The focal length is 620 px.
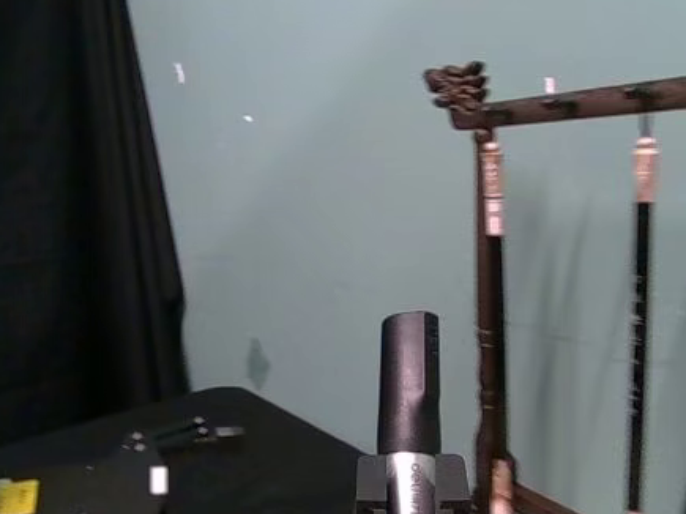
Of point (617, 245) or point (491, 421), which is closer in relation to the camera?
point (491, 421)

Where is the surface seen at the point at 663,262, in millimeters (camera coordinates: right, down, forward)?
(207, 3, 388)

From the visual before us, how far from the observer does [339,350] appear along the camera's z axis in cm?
69.7

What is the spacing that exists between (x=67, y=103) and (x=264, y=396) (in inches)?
20.09

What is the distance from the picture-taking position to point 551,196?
449 millimetres

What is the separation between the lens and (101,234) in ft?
3.135

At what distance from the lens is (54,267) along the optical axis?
0.930 meters

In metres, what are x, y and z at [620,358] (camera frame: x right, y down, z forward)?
(0.194, 0.071, 0.421)

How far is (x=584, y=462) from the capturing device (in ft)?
1.501

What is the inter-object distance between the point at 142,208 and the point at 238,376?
296 mm

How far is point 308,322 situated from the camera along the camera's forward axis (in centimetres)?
73.8

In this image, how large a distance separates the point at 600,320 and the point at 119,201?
2.408ft

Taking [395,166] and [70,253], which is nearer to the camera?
[395,166]

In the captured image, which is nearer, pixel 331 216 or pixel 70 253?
pixel 331 216

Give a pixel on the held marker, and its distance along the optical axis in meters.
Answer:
[409, 368], 0.171 meters

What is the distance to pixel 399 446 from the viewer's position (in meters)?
0.158

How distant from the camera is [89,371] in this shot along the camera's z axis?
0.974 meters

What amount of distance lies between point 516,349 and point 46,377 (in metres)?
0.731
